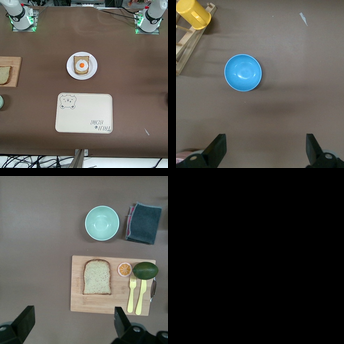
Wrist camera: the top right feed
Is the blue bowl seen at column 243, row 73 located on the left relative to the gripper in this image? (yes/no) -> yes
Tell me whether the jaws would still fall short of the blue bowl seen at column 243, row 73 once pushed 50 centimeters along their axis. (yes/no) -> no
